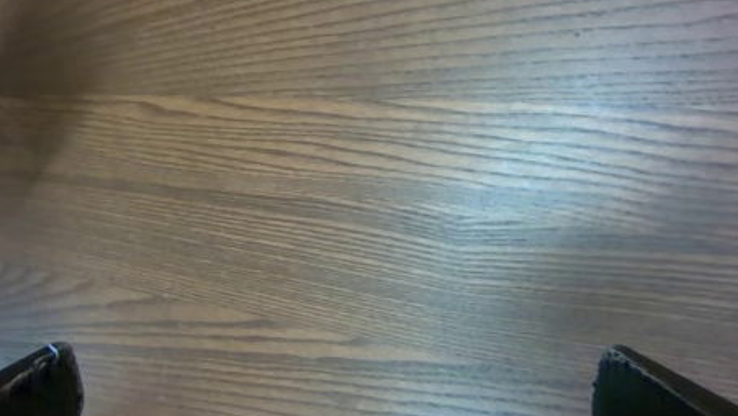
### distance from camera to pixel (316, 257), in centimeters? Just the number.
38.1

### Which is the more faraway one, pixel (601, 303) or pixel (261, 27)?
pixel (261, 27)

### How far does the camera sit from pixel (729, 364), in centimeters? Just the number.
29.9

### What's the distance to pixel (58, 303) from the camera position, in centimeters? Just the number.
47.0

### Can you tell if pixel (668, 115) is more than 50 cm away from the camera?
No

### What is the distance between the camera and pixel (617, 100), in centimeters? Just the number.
31.4

